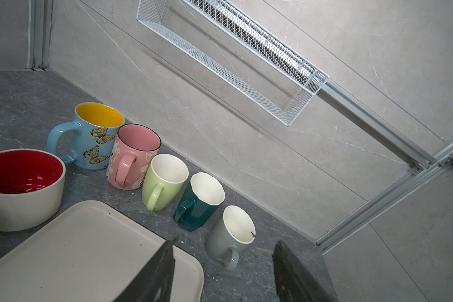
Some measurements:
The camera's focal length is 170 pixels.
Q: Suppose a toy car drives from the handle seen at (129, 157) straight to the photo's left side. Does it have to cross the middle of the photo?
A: no
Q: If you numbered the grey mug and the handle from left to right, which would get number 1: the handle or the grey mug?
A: the handle
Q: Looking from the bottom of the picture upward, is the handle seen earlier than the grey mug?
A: no
